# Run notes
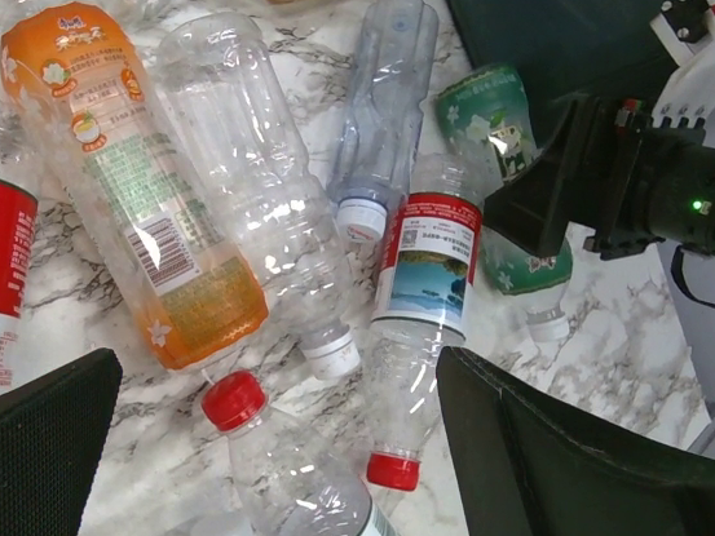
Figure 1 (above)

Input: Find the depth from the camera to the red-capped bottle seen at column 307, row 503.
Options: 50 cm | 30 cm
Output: 30 cm
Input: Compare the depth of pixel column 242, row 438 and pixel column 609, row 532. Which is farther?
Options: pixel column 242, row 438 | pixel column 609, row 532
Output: pixel column 242, row 438
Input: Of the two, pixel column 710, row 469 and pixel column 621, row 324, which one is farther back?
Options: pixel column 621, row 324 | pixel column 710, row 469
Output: pixel column 621, row 324
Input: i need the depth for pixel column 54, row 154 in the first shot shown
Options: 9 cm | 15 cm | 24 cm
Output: 24 cm
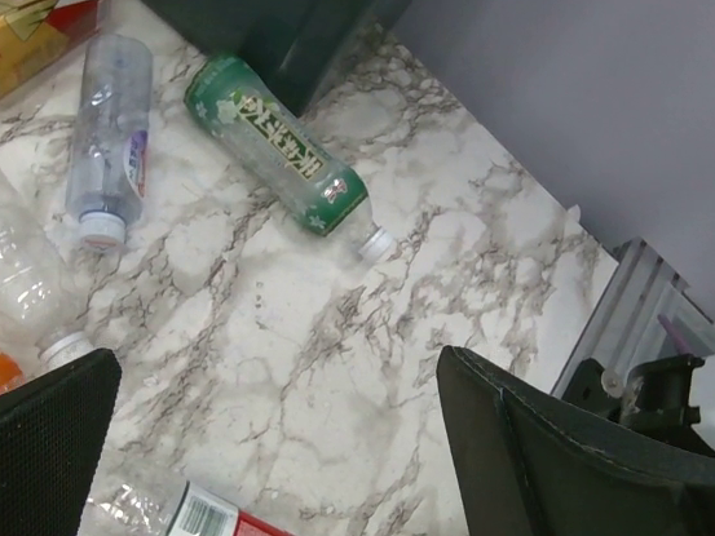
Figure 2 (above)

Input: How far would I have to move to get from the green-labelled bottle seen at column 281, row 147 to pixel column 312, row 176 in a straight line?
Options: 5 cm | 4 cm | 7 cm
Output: 4 cm
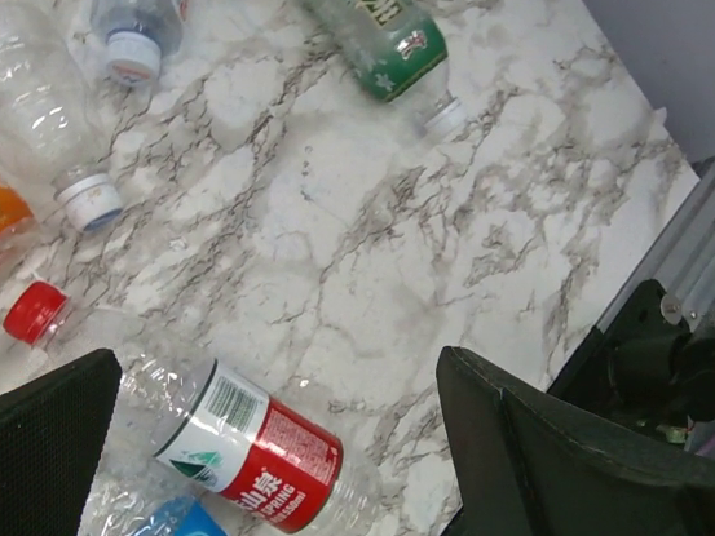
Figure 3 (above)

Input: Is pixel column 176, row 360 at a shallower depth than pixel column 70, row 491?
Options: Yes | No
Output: No
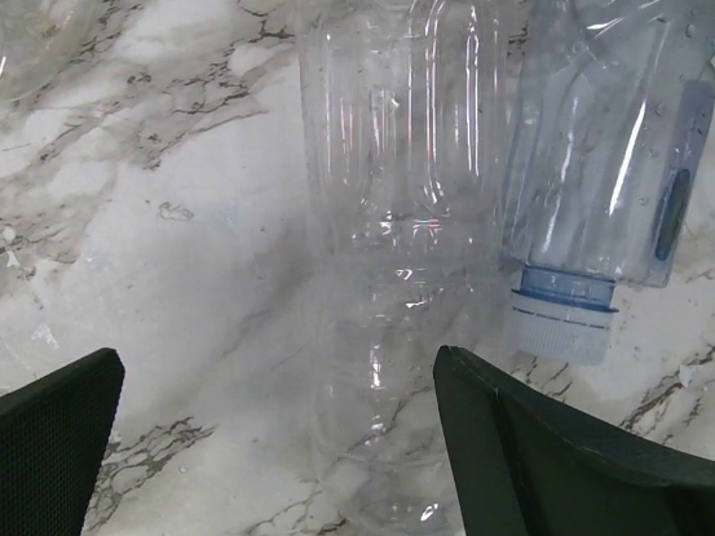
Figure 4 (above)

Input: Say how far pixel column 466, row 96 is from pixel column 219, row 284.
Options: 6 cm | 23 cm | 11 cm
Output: 11 cm
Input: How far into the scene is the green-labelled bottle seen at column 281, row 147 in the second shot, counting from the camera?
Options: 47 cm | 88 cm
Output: 47 cm
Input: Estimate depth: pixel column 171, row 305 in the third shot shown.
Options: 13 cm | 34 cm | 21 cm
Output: 34 cm
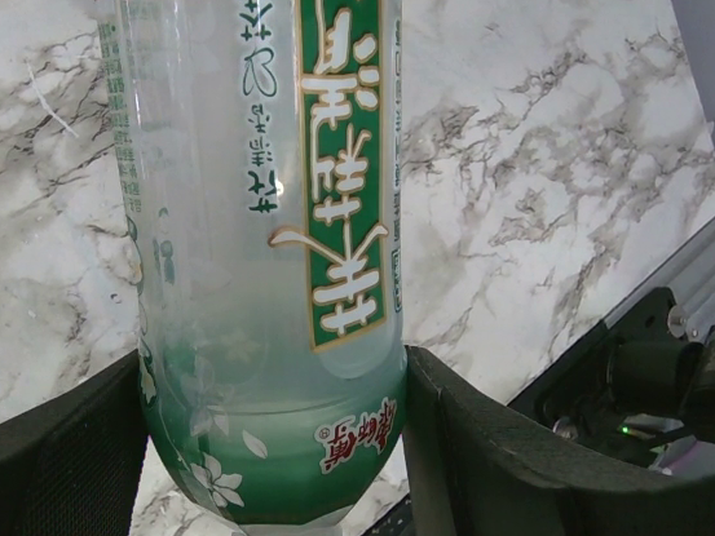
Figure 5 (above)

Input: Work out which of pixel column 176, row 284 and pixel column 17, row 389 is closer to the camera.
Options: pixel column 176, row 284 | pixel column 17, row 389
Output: pixel column 176, row 284
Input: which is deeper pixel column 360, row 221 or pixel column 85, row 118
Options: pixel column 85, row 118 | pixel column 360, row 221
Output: pixel column 85, row 118
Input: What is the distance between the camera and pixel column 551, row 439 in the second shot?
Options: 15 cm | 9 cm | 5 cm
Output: 9 cm
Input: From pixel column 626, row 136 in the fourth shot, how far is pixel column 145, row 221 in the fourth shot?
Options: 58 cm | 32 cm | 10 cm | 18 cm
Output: 18 cm
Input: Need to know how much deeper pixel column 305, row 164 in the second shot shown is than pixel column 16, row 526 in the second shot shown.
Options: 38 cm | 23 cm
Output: 38 cm
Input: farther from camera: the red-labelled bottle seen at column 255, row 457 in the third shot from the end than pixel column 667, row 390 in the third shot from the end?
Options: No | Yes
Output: No
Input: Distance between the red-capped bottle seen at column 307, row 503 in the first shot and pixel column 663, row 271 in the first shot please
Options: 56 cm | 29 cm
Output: 56 cm
